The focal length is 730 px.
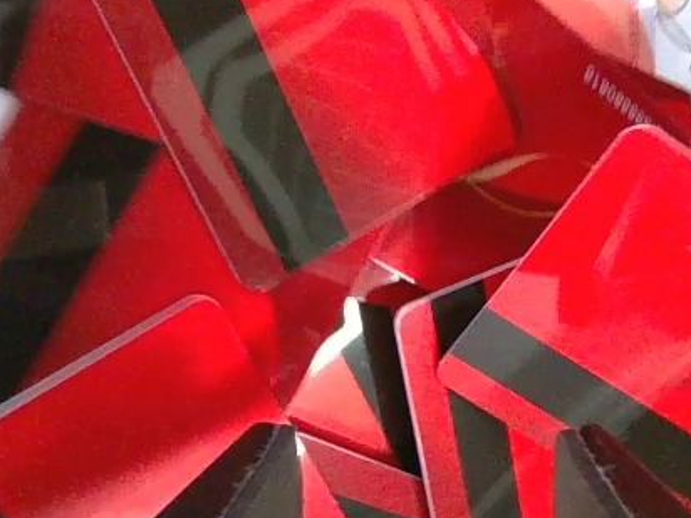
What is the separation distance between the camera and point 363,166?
112mm

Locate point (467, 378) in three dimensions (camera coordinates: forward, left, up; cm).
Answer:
(11.8, -2.0, -1.9)

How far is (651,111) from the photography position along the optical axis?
137 millimetres

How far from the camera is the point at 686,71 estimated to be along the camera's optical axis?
5.51 inches

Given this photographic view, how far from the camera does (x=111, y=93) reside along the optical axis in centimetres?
9.6

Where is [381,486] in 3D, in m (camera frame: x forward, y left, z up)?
(0.125, -0.006, -0.038)

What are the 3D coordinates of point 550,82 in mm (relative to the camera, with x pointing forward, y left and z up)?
(124, -37, 31)

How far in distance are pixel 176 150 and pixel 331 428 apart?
0.051 meters

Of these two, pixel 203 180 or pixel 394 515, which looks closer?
pixel 203 180

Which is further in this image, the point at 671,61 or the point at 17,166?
the point at 671,61

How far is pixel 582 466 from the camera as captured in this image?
8.1cm

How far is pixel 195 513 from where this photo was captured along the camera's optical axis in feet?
0.235

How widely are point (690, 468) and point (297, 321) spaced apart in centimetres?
6.7

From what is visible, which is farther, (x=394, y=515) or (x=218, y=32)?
(x=394, y=515)

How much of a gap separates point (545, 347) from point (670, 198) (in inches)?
1.15

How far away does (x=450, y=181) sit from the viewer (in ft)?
0.391

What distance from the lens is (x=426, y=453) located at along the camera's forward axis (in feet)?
0.407

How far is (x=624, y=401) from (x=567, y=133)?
0.158 ft

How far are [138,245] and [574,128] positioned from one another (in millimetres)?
78

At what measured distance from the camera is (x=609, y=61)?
13.0 centimetres
